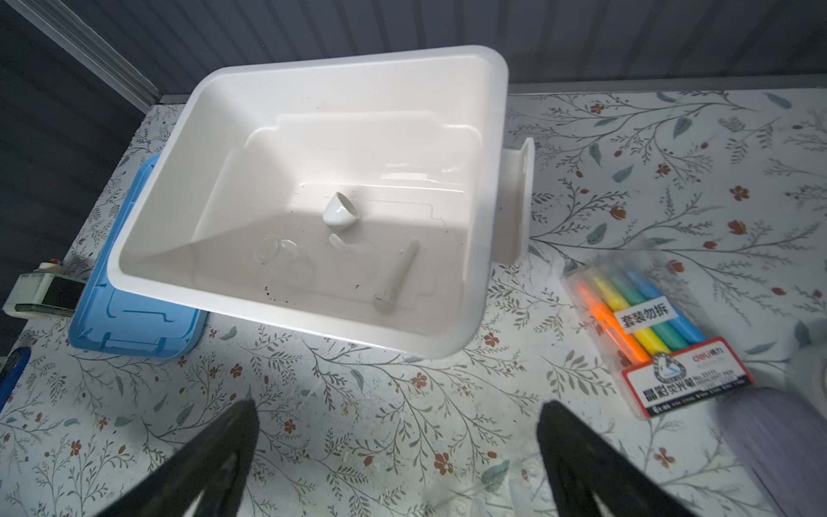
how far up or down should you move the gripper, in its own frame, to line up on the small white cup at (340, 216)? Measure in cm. Down by 4.7 centimetres.
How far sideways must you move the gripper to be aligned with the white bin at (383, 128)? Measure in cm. Left by 1.2 centimetres.
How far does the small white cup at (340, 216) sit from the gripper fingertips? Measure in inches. 12.4 inches.
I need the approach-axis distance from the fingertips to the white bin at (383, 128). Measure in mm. 289 millimetres.
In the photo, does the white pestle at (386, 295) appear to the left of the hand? Yes.
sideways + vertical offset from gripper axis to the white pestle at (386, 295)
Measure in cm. Left by 1.2 centimetres / down by 12.4 centimetres.
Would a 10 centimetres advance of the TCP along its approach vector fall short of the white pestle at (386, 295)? Yes.
